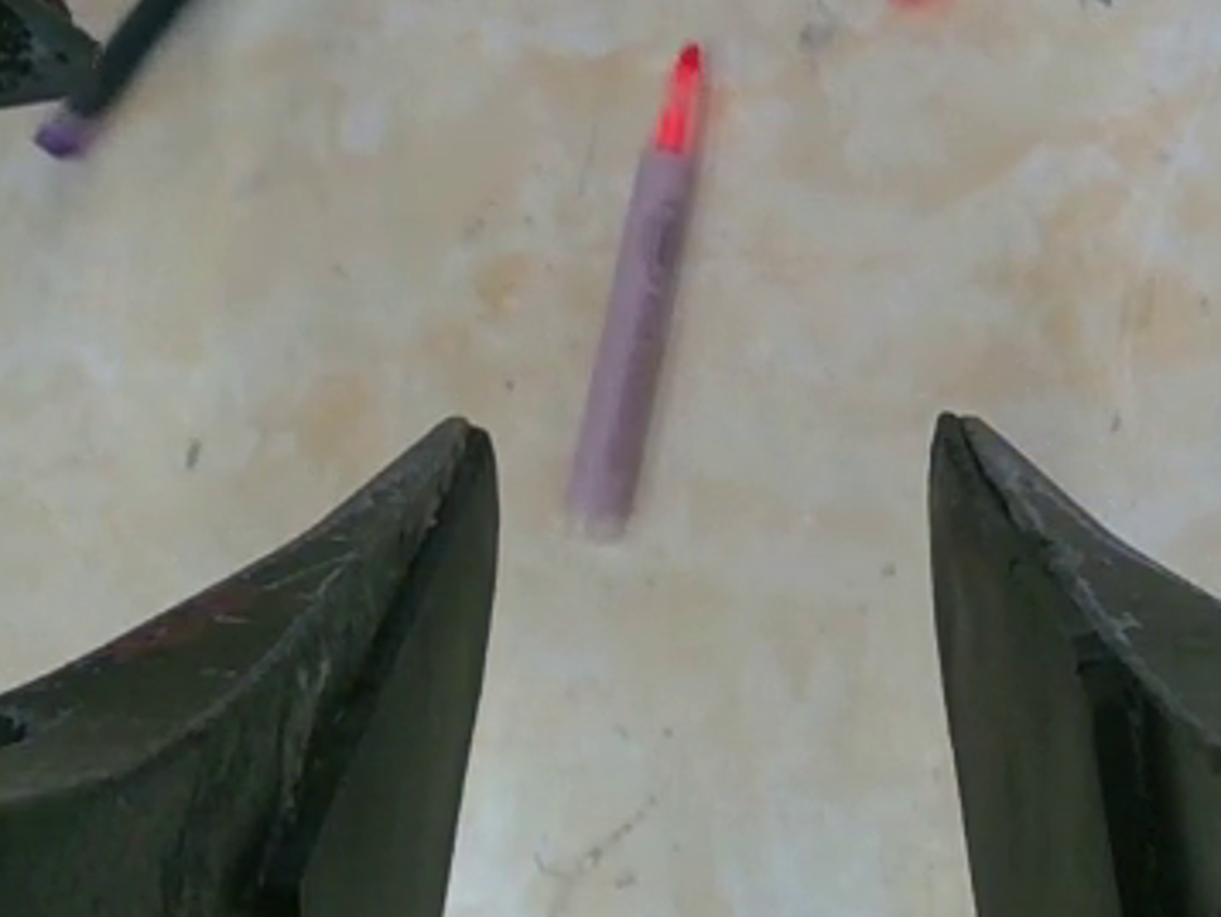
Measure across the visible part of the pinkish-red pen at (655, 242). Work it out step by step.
Actual size ≈ 10.3 cm
Edge pixels: (592, 532), (698, 50)
Size in pixels = √((698 - 592)² + (532 - 50)²) = 494 px
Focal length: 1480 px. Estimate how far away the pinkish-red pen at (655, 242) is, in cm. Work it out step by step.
Distance = focal length × actual size / size in pixels = 1480 × 10.3 / 494 = 30.9 cm
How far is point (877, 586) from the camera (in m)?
0.281
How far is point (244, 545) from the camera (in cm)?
32.7
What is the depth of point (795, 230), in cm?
30.4
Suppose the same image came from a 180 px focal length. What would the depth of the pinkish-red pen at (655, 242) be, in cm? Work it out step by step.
Distance = focal length × actual size / size in pixels = 180 × 10.3 / 494 = 3.8 cm
